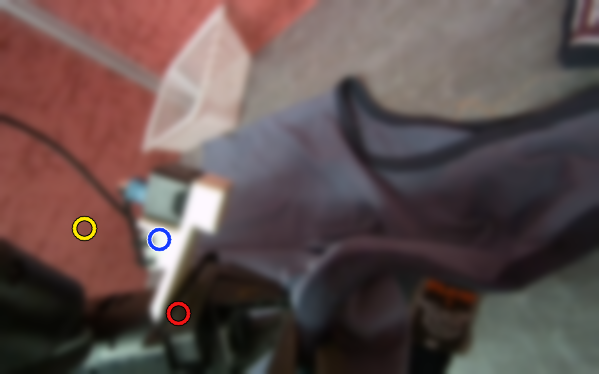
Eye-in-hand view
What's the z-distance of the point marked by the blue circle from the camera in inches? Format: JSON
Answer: {"answer_in": 6.2}
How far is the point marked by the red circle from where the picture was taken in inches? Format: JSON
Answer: {"answer_in": 6.0}
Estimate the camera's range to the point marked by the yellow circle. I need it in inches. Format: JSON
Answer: {"answer_in": 24.5}
